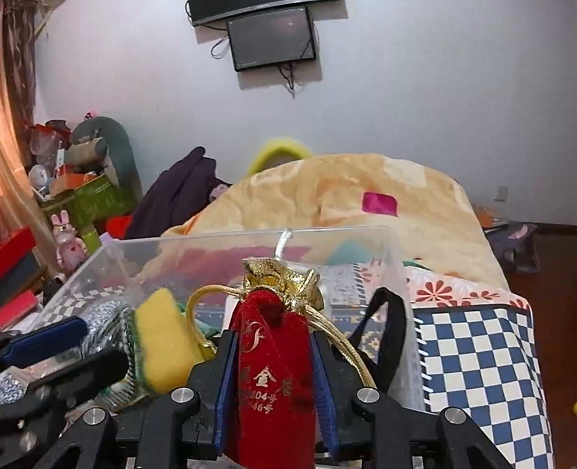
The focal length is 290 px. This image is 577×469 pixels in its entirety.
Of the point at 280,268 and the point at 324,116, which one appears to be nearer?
the point at 280,268

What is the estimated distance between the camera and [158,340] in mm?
127

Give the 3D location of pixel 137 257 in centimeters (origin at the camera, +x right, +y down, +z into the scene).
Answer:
(-14.0, 1.8, 24.6)

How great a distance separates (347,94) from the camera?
1.302 metres

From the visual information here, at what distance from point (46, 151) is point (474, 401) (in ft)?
7.182

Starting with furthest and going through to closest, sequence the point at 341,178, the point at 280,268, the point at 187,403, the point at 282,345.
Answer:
the point at 341,178
the point at 280,268
the point at 282,345
the point at 187,403

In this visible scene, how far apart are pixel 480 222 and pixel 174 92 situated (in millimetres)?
1689

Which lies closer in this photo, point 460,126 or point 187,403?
point 187,403

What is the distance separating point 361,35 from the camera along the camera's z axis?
113.9 cm

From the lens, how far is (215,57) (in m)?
1.281

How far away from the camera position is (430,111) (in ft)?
4.150

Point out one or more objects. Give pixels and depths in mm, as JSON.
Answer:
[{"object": "red velvet pouch", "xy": [273, 382], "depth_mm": 88}, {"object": "black strap", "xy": [391, 330], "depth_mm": 117}]

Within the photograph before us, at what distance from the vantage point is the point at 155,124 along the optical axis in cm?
148.4

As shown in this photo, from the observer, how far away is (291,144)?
146.8 cm

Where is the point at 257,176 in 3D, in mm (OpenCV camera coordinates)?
(-88, -167, 826)

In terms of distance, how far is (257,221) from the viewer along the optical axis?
70.4 cm

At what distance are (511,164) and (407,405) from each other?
1.784m

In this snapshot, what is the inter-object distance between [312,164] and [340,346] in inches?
27.13
